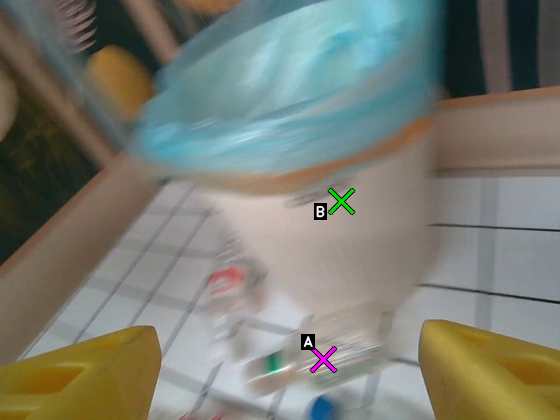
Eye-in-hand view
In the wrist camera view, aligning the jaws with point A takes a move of 5.0 centimeters to the right and 26.5 centimeters down.
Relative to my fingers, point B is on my right.
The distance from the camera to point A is 40.9 centimeters.
